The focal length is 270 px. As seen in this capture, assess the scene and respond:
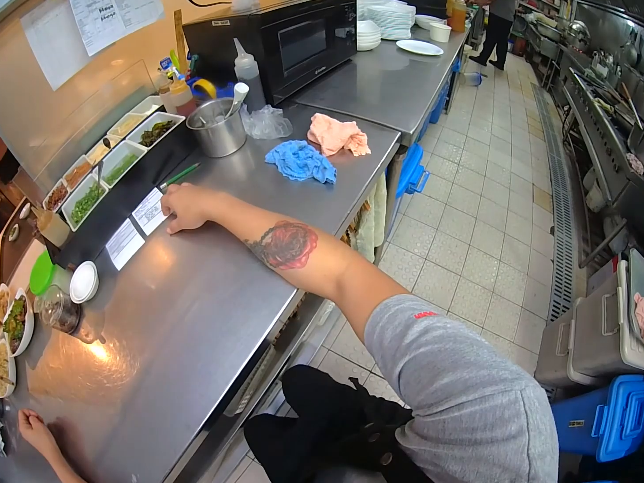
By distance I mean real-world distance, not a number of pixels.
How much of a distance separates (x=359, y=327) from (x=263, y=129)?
1.452 ft

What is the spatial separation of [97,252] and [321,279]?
0.465 metres

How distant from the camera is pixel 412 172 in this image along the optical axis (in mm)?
875

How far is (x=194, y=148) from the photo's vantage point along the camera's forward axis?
0.564 metres

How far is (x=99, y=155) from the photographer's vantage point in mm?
494

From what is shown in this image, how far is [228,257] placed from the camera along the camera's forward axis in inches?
15.64

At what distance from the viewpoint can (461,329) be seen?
0.216 meters

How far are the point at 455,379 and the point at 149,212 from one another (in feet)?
1.837

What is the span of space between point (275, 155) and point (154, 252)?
286mm

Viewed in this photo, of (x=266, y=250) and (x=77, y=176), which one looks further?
(x=77, y=176)

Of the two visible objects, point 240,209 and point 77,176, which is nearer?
point 240,209

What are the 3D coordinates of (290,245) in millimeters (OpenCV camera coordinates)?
(-39, 4, 337)

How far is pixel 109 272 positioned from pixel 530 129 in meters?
2.968

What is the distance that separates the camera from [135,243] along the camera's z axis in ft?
1.381

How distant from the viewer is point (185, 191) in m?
0.385

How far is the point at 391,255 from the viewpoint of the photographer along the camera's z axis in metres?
1.320

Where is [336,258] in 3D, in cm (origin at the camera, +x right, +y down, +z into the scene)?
(1.7, 2.1, 32.5)

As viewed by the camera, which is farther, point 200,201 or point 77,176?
point 77,176

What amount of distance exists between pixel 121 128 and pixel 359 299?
0.725m

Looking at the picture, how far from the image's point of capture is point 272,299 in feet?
1.202

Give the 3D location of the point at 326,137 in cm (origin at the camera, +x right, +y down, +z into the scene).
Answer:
(0.9, -19.7, 49.1)
